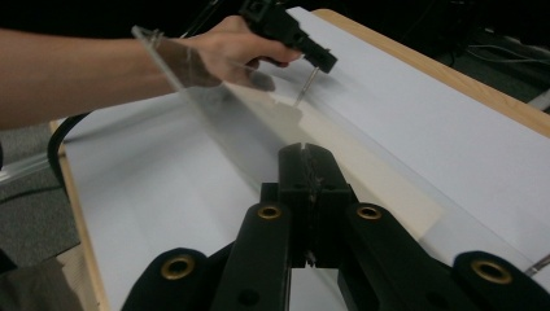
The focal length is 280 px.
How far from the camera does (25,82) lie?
0.23 m

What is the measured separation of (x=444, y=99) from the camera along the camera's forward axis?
40.5 centimetres

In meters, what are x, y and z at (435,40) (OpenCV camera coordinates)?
(0.866, -0.617, 1.510)

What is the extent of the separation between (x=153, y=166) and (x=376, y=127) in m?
0.28

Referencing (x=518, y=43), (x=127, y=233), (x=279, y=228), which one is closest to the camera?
(x=279, y=228)

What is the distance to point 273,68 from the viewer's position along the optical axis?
46.2 cm

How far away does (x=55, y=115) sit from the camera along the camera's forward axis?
0.26m

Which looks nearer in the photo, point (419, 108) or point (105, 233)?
point (105, 233)

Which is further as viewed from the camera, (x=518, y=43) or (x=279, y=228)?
(x=518, y=43)

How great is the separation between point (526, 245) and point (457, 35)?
1.75m

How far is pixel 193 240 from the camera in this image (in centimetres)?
26.3

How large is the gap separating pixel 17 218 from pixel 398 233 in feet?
4.56

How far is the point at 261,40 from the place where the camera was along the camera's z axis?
317 mm

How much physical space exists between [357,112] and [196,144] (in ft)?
0.71

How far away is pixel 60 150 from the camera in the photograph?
346mm

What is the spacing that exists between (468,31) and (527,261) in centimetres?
160.9

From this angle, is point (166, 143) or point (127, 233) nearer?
point (127, 233)

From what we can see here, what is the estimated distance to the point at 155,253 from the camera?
0.25 metres

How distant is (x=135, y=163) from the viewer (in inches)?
12.83

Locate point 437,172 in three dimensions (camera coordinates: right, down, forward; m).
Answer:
(0.183, 0.020, 0.315)

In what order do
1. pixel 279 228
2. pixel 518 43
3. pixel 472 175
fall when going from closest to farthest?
pixel 279 228 < pixel 472 175 < pixel 518 43

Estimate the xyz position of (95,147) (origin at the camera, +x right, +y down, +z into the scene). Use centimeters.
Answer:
(-22.0, -1.0, 34.3)

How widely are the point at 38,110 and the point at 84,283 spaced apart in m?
0.17
